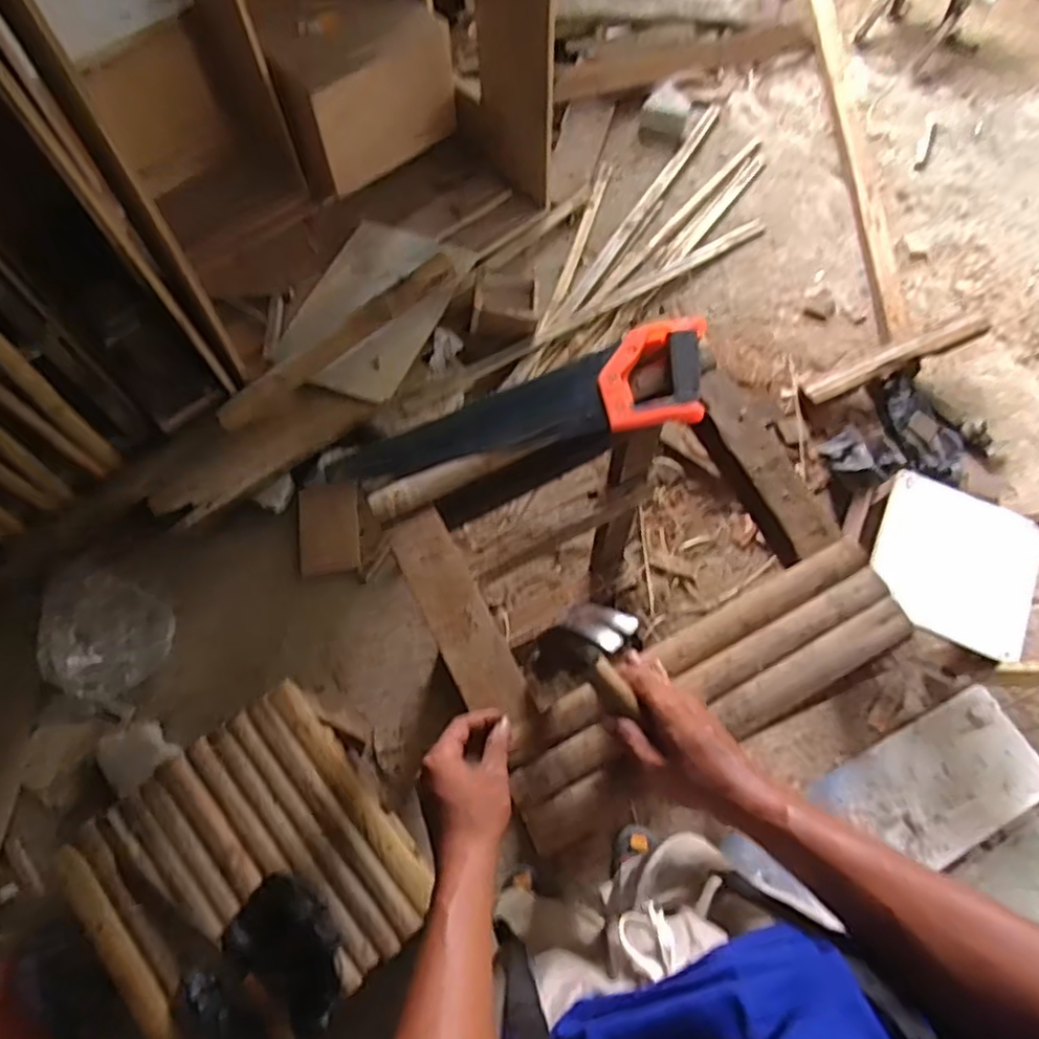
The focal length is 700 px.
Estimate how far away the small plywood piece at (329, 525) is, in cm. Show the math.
Edges: (329, 484), (329, 575)
Real size ≈ 19.7 cm
Apparent size = 575 - 484 = 91 px
Distance = focal length · real size / apparent size = 700 · 19.7 / 91 = 151.5 cm
